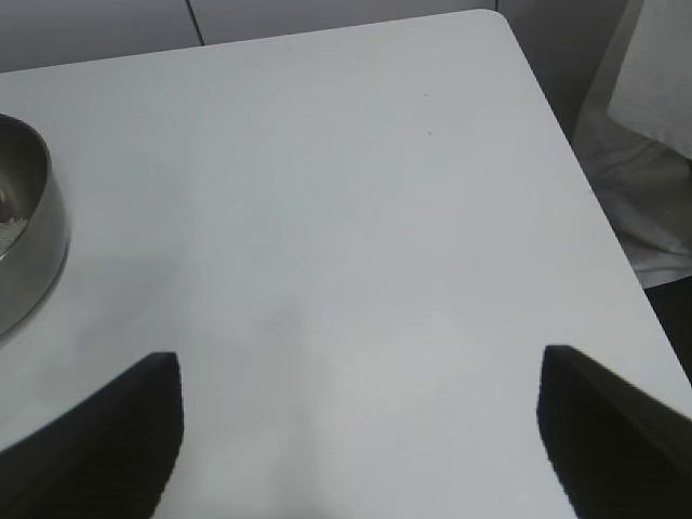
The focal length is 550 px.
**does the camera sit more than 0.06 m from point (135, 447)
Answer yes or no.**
Yes.

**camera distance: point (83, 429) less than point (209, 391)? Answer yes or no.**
Yes.

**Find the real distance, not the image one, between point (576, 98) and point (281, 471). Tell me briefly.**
Measured point to point, point (576, 98) and point (281, 471) are 0.714 m apart.

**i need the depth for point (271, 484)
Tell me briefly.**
Point (271, 484) sits 0.323 m from the camera.

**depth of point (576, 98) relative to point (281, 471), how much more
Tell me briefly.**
The front-to-back separation from point (281, 471) back to point (576, 98) is 0.496 m.

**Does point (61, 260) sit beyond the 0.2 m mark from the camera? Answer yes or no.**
Yes.

